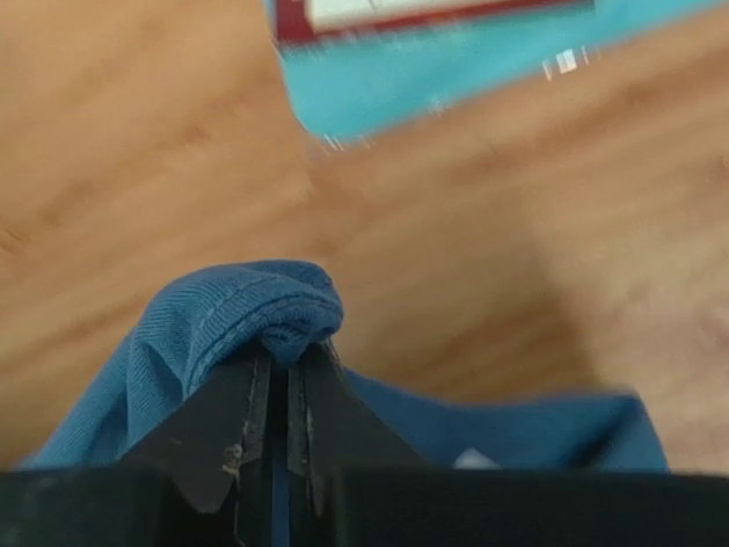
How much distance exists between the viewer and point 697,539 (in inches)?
1.35

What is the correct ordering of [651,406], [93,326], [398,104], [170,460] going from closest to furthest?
[170,460] < [651,406] < [398,104] < [93,326]

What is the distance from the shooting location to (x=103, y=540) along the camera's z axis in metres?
0.032

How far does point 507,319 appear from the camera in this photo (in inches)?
17.58

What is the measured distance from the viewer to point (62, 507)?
33 mm

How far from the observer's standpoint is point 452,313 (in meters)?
0.456

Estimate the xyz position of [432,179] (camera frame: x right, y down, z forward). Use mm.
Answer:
(40, -58, 465)

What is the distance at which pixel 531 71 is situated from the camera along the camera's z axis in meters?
0.451

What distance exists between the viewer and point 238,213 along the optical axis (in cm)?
50.3

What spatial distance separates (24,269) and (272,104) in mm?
235

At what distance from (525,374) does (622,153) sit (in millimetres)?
136

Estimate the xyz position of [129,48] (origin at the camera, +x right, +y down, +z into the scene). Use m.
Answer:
(-0.176, -0.168, 0.537)

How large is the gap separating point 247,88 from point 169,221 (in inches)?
4.24

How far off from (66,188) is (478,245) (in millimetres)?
311

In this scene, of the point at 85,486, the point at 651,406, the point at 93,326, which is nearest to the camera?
the point at 85,486

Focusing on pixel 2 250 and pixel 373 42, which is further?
pixel 2 250

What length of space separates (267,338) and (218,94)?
41.8 cm

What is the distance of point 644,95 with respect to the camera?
0.433 m

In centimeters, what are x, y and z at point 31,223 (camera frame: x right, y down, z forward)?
(-25.8, -3.9, 55.5)

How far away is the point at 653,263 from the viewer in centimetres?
42.6

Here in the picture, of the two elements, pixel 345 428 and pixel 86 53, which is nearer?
pixel 345 428

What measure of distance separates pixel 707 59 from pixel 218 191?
305 mm

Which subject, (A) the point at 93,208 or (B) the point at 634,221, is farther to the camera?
(A) the point at 93,208
